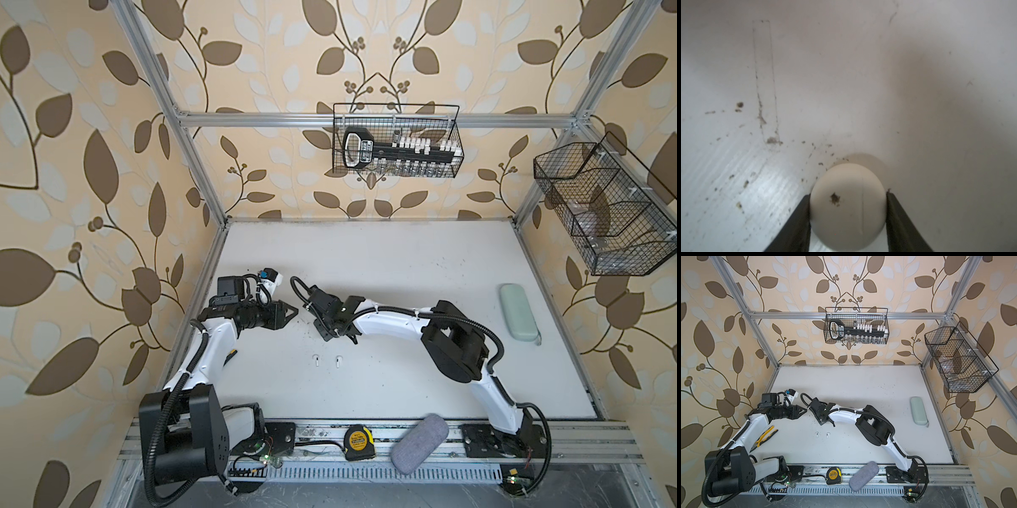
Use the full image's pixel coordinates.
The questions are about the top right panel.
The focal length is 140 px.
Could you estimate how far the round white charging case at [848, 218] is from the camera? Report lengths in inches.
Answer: 3
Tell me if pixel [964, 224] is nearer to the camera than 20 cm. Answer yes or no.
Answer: Yes.
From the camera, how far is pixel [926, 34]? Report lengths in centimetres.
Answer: 11
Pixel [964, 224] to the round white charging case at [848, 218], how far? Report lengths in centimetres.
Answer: 10
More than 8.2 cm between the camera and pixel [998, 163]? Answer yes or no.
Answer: Yes.
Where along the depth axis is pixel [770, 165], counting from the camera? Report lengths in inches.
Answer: 4
